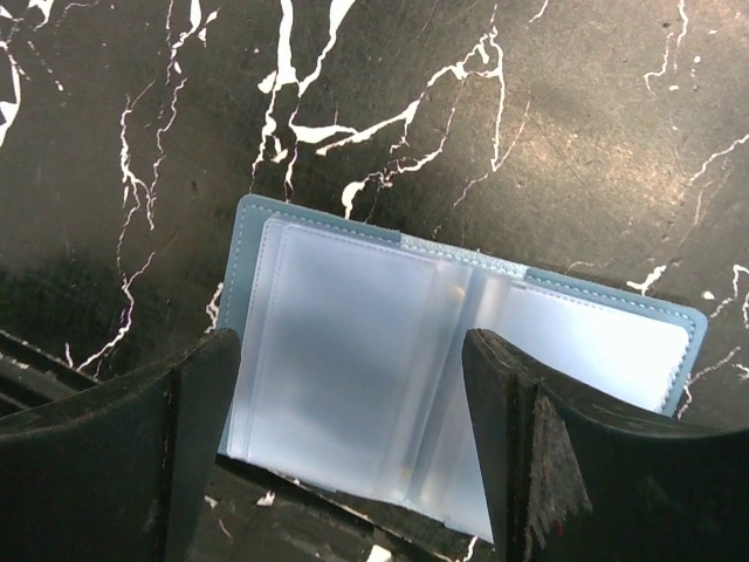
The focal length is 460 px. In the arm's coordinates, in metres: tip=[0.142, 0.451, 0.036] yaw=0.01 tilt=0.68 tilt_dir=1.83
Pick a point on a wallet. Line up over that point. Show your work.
Wallet: pixel (352, 315)
Going straight down, the gripper lands at: (359, 324)
Offset right in the picture ≈ -0.002 m
Offset up in the picture ≈ 0.003 m
Picture right, in the arm's axes = (cos(yaw), sin(yaw)) = (cos(0.01), sin(0.01)) = (1.000, 0.010)
Picture up, in the arm's axes = (-sin(yaw), cos(yaw)) = (-0.010, 1.000)
Move = offset right * picture right + offset up * picture up = -0.002 * (1.000, 0.010) + 0.003 * (-0.010, 1.000) = (-0.002, 0.003) m
Target = tip + move = (0.142, 0.451) + (-0.002, 0.003) = (0.140, 0.454) m
Distance to move = sqrt((-0.002)^2 + 0.003^2) = 0.004 m
Lined up to begin with (within 0.02 m)? 0.004 < 0.02, so yes
